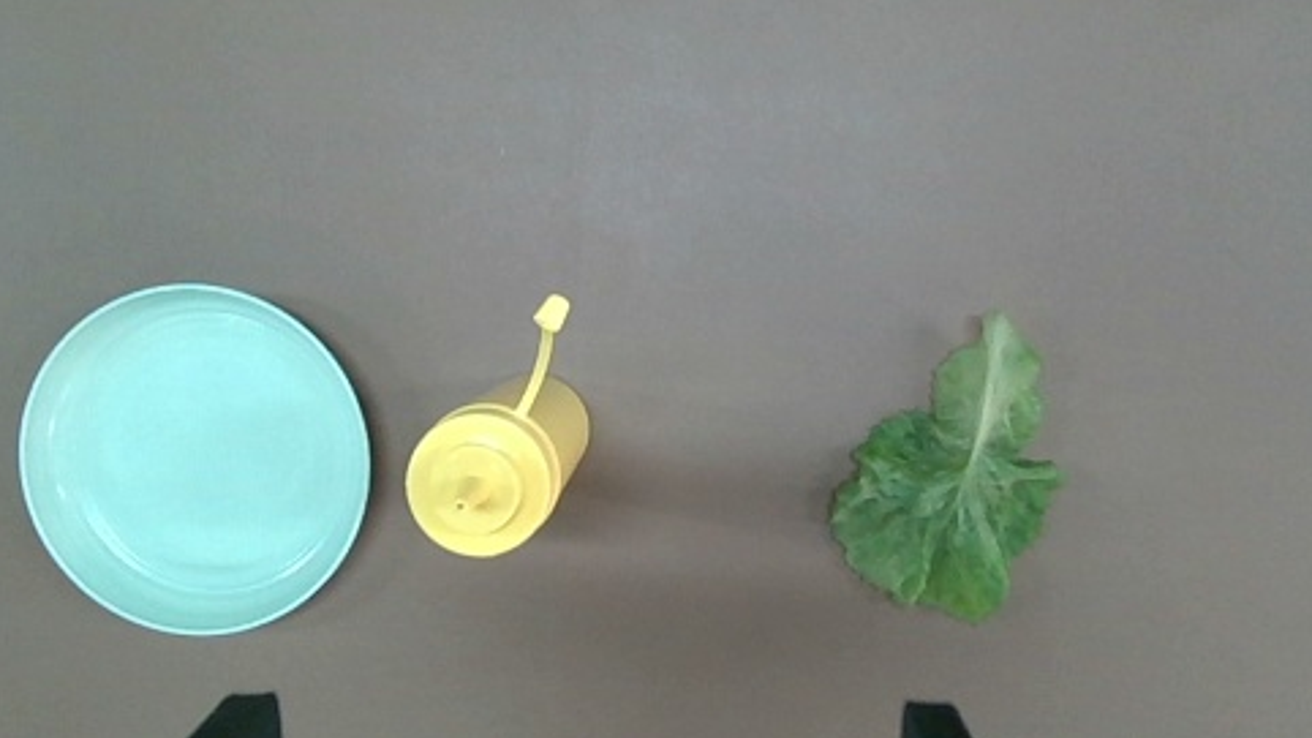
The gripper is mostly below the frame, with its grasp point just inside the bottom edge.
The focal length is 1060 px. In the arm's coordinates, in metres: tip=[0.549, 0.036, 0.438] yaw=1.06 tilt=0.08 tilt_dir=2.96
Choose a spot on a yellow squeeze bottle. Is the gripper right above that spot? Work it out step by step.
Yellow squeeze bottle: pixel (491, 464)
Spot straight below the gripper: (664, 417)
Gap right in the picture ~ -0.068 m
Gap up in the picture ~ 0.000 m
Picture right, in the arm's axes = (cos(yaw), sin(yaw)) = (cos(1.06), sin(1.06)) = (0.489, 0.872)
Picture up, in the arm's axes = (-sin(yaw), cos(yaw)) = (-0.872, 0.489)
Move = gap right * picture right + gap up * picture up = -0.068 * (0.489, 0.872) + 0.000 * (-0.872, 0.489) = (-0.033, -0.059) m
Goal = tip + move = (0.549, 0.036) + (-0.033, -0.059) = (0.516, -0.023) m
Distance to move = sqrt((-0.033)**2 + (-0.059)**2) = 0.068 m
Lined up (within 0.02 m)? 0.068 >= 0.02, so no
